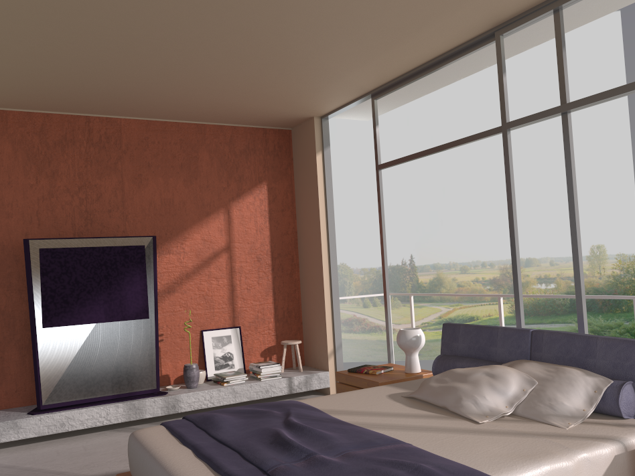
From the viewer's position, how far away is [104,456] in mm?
4793

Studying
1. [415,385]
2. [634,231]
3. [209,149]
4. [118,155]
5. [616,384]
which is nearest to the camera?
[616,384]

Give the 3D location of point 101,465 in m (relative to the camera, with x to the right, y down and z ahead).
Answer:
(-1.67, 1.76, 4.57)

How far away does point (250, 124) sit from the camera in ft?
22.8

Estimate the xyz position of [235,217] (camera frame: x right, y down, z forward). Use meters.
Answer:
(-0.95, -0.24, 6.84)

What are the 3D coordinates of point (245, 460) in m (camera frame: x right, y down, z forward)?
(-0.32, 1.00, 2.64)

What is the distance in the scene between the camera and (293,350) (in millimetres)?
6883

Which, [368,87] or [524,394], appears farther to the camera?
[368,87]

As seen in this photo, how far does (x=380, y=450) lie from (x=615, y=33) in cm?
2392

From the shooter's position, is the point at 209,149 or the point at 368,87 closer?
the point at 368,87

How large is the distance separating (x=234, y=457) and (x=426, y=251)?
20959 mm

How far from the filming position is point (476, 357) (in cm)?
412

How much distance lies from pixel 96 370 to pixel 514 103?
20.7 m

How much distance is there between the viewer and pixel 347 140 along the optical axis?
23904mm

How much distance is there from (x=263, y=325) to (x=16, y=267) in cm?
268

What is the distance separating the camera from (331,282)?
670 cm

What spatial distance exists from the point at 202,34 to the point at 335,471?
3.20 meters

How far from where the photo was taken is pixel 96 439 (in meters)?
5.34

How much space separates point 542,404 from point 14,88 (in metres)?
4.89

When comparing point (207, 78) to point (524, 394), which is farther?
point (207, 78)

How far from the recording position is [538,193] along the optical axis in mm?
22474

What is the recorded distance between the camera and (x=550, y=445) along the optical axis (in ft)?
8.74

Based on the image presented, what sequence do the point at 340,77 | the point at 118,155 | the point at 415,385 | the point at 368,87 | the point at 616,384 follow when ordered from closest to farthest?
the point at 616,384 → the point at 415,385 → the point at 340,77 → the point at 368,87 → the point at 118,155
